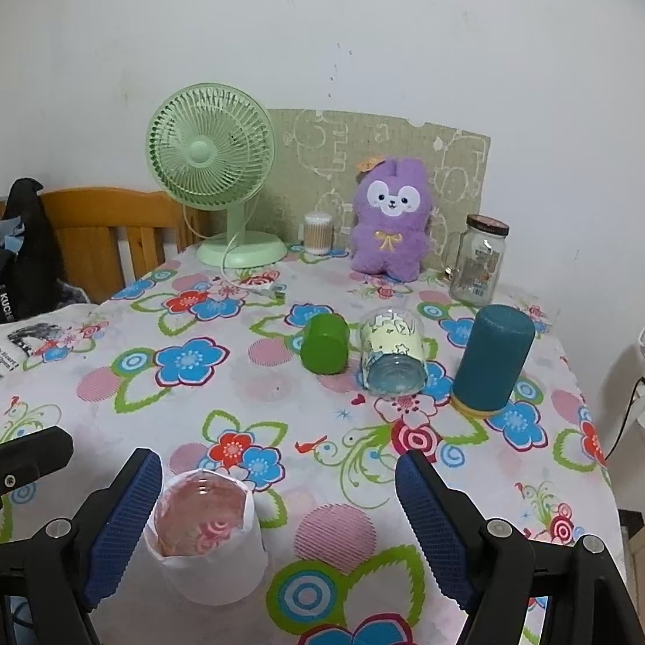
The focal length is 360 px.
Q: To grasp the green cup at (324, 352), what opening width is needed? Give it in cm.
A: About 4.6 centimetres.
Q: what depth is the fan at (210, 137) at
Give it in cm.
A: About 45.5 centimetres.
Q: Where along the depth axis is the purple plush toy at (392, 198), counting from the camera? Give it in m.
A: About 0.540 metres.
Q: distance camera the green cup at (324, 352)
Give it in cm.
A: About 36.5 centimetres.
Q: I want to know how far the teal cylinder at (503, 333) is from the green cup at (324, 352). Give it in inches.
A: About 7.0 inches.
